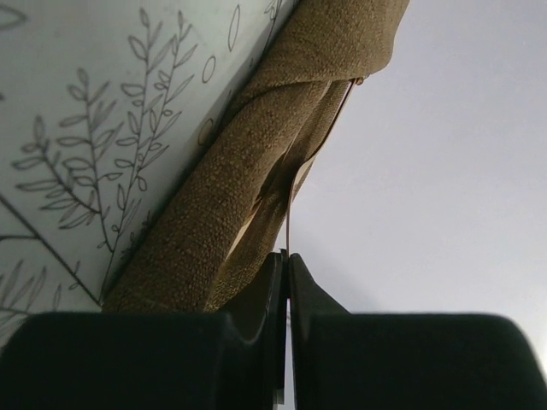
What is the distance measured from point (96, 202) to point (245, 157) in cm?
4.2

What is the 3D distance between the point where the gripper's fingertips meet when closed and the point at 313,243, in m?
0.604

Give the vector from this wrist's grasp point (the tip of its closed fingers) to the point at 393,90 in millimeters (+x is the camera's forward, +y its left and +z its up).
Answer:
(284, -139, 157)

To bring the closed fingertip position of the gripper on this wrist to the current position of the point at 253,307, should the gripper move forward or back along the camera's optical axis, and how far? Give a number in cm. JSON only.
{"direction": "back", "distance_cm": 6.2}

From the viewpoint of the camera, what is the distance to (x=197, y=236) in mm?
93

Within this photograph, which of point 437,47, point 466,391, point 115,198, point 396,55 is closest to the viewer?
point 466,391

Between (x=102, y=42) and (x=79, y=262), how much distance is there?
44 millimetres

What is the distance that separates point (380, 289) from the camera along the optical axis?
2.494 feet

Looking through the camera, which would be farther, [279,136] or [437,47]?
[437,47]

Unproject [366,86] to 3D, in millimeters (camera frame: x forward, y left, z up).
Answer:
(445, -114, 145)

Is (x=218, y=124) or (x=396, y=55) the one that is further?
(x=396, y=55)

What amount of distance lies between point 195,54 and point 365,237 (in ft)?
2.028

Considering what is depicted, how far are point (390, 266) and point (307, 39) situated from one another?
63.5 centimetres

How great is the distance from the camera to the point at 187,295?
0.296ft

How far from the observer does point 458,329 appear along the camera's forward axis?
0.032 m

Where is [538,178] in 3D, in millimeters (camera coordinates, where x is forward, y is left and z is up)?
(428, -322, 32)

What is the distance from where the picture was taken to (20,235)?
0.053 m

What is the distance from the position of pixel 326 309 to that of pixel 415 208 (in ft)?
1.680

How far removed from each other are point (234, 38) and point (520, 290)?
2.182ft

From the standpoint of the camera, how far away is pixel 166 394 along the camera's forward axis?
0.030 meters

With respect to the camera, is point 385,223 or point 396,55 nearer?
point 396,55

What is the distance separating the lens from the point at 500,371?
0.097 feet

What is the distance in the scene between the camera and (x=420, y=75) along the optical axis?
1.330 feet

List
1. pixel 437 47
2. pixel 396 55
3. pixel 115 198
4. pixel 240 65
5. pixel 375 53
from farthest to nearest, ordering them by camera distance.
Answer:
pixel 396 55 > pixel 437 47 > pixel 375 53 > pixel 240 65 > pixel 115 198

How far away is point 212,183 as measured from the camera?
0.097 meters

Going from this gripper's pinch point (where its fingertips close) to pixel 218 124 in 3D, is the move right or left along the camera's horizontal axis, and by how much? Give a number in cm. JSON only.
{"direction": "left", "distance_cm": 2.1}

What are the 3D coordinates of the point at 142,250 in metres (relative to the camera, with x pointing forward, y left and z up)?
(0.093, 0.033, -0.011)
